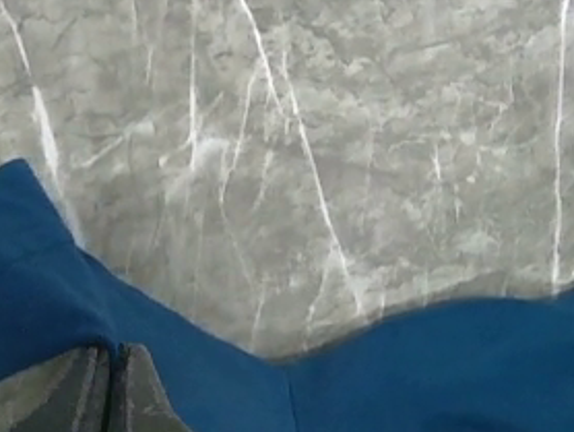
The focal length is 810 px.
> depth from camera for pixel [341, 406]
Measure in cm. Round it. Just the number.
34
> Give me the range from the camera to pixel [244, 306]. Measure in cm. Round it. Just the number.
33
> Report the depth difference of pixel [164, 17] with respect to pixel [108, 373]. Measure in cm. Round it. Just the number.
20
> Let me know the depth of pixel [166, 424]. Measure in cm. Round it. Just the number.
10
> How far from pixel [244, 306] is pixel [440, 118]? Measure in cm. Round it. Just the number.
13
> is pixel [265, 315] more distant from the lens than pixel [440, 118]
Nope
